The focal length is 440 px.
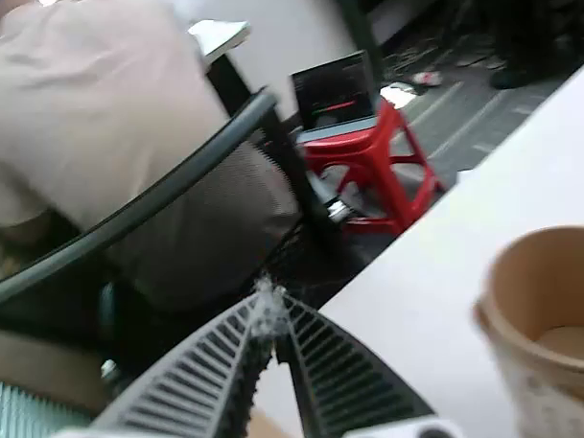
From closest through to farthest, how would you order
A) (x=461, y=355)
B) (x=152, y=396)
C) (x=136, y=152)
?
(x=152, y=396) → (x=461, y=355) → (x=136, y=152)

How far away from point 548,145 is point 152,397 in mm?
476

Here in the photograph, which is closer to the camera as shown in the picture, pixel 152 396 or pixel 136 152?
pixel 152 396

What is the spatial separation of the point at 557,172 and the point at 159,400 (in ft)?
1.460

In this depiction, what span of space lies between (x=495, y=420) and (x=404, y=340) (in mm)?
88

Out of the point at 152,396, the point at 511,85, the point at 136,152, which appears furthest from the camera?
the point at 511,85

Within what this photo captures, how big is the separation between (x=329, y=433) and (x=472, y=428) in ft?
0.961

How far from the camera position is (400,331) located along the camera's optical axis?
38.2 cm

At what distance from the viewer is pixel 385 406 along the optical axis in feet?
0.280

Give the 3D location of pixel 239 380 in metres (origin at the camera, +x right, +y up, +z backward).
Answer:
(-0.011, -0.035, -0.094)

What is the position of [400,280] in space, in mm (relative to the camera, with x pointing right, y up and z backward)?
(102, -58, -412)

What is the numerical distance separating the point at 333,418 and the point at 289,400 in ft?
1.082

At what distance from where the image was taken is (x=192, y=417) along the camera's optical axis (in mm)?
83

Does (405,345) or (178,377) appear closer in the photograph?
(178,377)

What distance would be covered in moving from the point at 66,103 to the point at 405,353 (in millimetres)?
461

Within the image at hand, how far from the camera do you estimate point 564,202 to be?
0.399 metres

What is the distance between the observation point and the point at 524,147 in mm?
456

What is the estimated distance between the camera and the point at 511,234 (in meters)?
0.404

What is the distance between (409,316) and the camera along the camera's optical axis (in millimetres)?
387

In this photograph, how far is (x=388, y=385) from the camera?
0.089m

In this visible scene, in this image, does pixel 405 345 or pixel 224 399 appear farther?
pixel 405 345

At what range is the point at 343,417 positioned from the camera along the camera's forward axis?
0.084 meters

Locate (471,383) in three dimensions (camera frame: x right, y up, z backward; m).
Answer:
(0.137, -0.126, -0.337)
